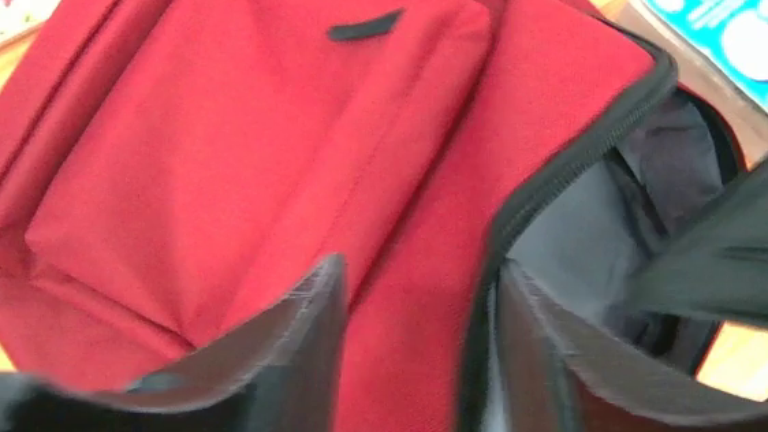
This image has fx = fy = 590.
Input: If the photo were flipped horizontally, which side would the blue book at (752,17) be on, left or right?
A: right B: left
Output: B
Input: Is the claim 'the blue book at (752,17) is not on the left side of the photo' correct?
A: yes B: no
Output: A
